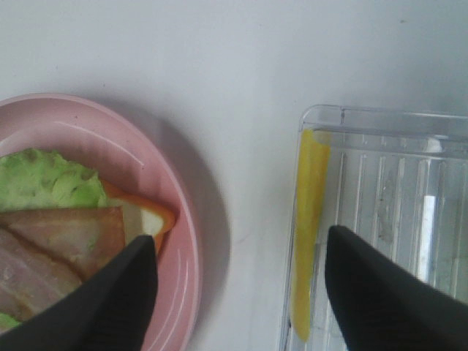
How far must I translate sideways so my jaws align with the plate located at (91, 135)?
My estimate is 9.3 cm to the left.
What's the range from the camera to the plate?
It's 24.8 cm away.
